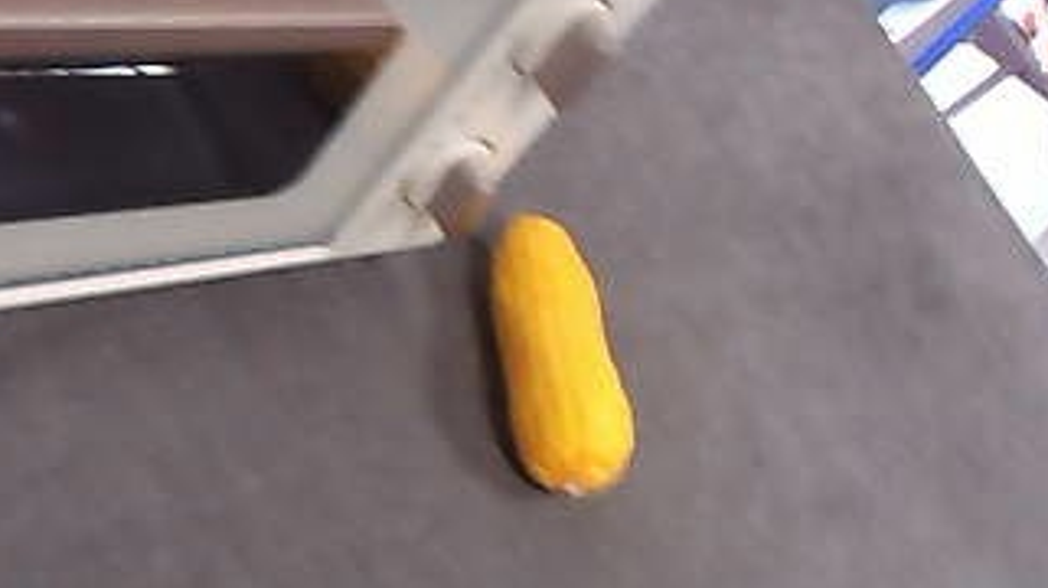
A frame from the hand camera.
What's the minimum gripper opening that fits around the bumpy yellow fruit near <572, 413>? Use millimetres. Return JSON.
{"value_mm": 42}
